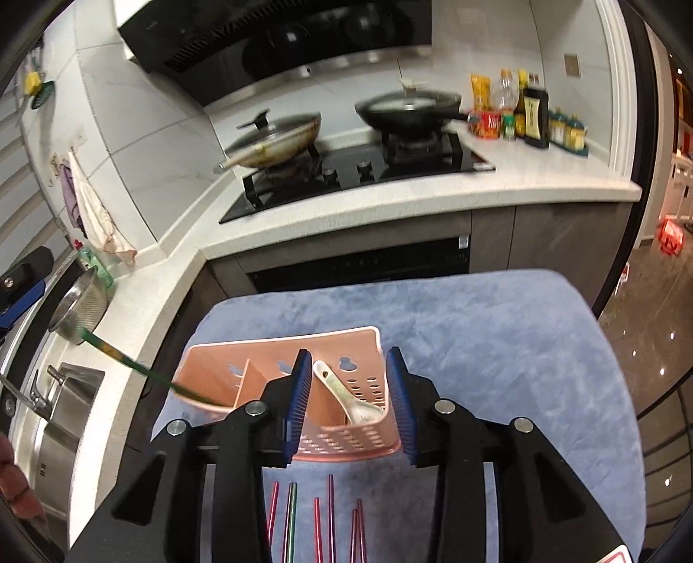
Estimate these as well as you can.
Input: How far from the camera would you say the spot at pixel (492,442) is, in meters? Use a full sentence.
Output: In camera coordinates, the spot at pixel (492,442) has a depth of 0.063 m.
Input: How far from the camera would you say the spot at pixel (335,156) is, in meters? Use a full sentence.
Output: In camera coordinates, the spot at pixel (335,156) has a depth of 0.859 m.
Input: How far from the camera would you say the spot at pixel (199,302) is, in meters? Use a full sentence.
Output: In camera coordinates, the spot at pixel (199,302) has a depth of 0.603 m.
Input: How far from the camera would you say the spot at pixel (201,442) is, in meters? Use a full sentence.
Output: In camera coordinates, the spot at pixel (201,442) has a depth of 0.065 m.
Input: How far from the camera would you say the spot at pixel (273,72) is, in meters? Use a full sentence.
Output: In camera coordinates, the spot at pixel (273,72) has a depth of 0.685 m.
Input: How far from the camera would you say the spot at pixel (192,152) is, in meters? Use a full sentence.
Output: In camera coordinates, the spot at pixel (192,152) has a depth of 0.767 m.
